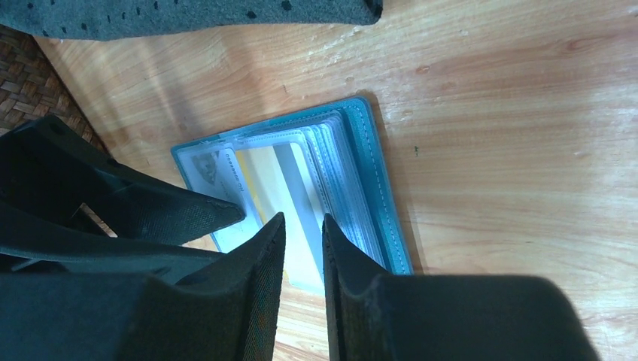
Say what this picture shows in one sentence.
Black gripper fingers reach over a flat, blue-edged item with clear plastic layers lying on a wooden surface.
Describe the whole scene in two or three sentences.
The camera looks down at a light wooden surface, where a flat rectangular item with a blue border and clear plastic layers lies near the middle. Black gripper parts come in from the left and bottom edges and cover some of it. A dark spotted piece, which looks like fabric, crosses the top, and part of a brown woven object shows at the upper left.
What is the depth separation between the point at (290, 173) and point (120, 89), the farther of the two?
Point (120, 89) is farther by 9 cm.
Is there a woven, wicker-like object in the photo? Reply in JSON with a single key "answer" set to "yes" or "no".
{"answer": "yes"}
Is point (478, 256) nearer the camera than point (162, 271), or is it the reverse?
point (478, 256)
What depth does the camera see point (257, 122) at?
It's about 18 cm away.
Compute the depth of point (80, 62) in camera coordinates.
It's 26 cm away.
